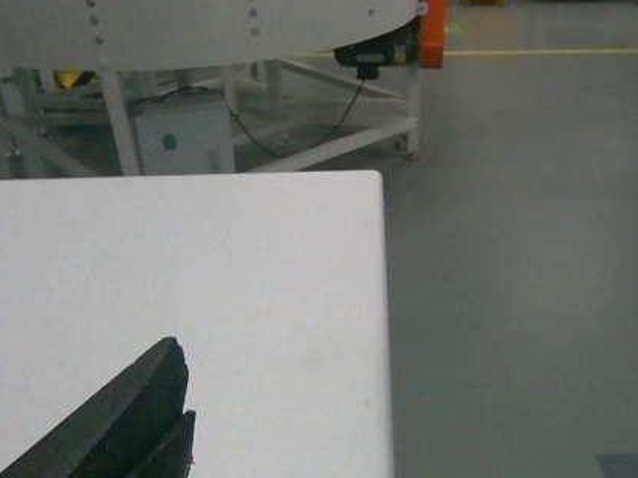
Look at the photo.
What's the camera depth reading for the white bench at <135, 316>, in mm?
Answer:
It's 532 millimetres away.
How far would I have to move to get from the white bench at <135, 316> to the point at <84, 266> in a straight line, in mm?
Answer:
The distance is about 103 millimetres.
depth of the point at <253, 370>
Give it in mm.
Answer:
Its depth is about 464 millimetres.
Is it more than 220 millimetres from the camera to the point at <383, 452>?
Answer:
Yes.
